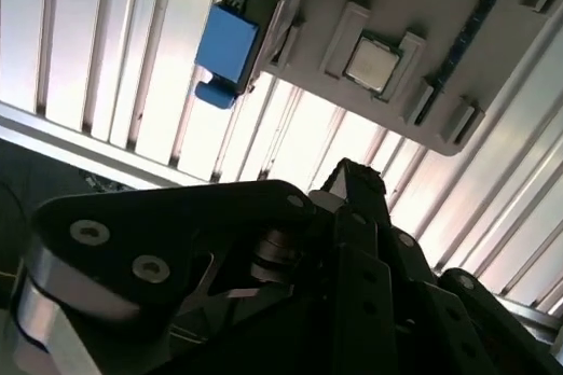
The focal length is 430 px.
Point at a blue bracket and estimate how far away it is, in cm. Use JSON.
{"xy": [229, 35], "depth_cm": 18.0}
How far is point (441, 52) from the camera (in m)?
0.32
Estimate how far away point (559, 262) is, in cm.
43.1
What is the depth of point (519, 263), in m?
0.43
